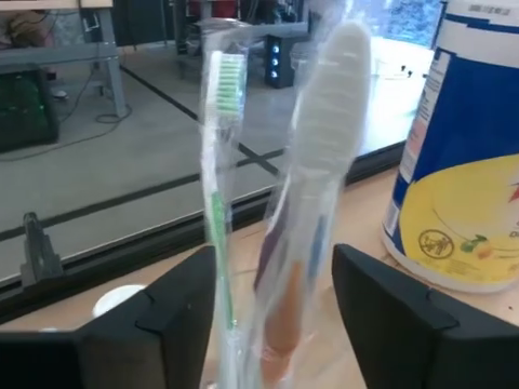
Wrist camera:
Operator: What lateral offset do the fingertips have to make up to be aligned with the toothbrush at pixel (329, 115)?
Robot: Approximately 1.2 cm right.
